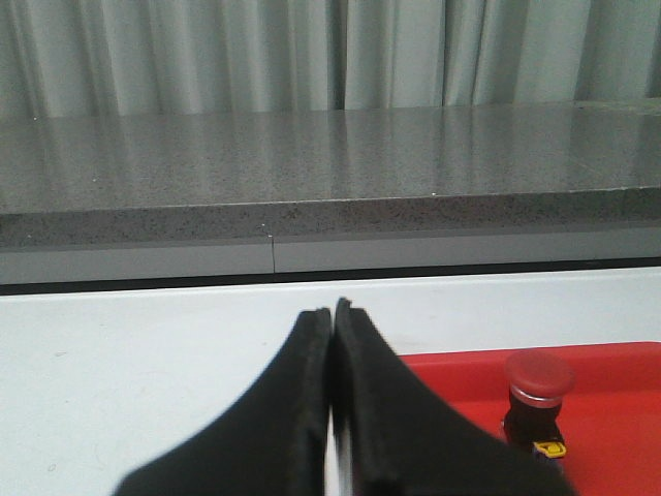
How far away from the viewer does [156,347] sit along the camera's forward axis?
0.46 meters

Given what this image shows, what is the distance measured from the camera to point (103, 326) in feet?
1.64

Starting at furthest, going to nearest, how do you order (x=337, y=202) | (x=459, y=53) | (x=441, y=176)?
(x=459, y=53), (x=441, y=176), (x=337, y=202)

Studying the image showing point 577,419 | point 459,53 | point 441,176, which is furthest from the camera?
point 459,53

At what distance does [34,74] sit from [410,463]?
1179 mm

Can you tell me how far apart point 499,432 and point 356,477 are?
321 millimetres

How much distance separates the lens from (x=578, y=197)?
542 millimetres

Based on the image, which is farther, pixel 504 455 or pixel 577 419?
pixel 577 419

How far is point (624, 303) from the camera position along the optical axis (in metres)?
0.51

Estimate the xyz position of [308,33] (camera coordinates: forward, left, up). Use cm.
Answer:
(98.6, 4.5, 37.1)

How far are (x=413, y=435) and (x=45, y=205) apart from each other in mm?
577

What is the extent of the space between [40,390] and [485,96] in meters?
0.91

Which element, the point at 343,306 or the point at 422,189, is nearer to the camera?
the point at 343,306

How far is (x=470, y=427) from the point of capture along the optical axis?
2.76 inches

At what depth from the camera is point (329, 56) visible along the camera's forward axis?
1.00m

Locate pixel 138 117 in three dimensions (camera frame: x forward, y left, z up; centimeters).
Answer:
(104.6, 39.5, 22.1)

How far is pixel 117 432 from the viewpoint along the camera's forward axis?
0.37m

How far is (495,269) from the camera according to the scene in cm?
58.9

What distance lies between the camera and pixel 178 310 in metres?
0.52

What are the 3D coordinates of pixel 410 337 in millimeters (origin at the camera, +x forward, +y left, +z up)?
(468, -73, -104)

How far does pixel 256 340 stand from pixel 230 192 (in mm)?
181

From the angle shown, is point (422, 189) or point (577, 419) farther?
point (422, 189)

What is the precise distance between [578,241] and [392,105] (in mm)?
547
